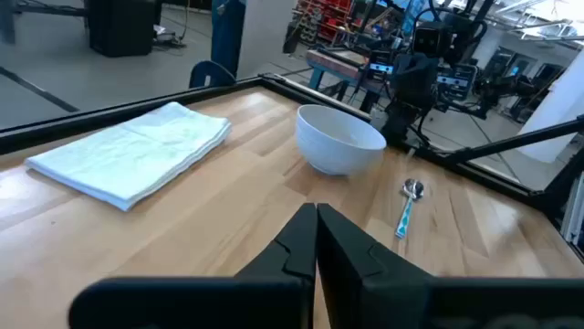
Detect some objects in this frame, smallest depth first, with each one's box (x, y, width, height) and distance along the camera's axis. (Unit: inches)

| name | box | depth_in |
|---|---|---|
| white folded towel | [26, 102, 205, 109] | 12.9 |
| white bowl | [297, 105, 89, 70] | 16.2 |
| spoon with teal handle | [395, 178, 28, 61] | 20.2 |
| blue chair | [189, 60, 46, 29] | 25.5 |
| black speaker box | [87, 0, 68, 57] | 117.5 |

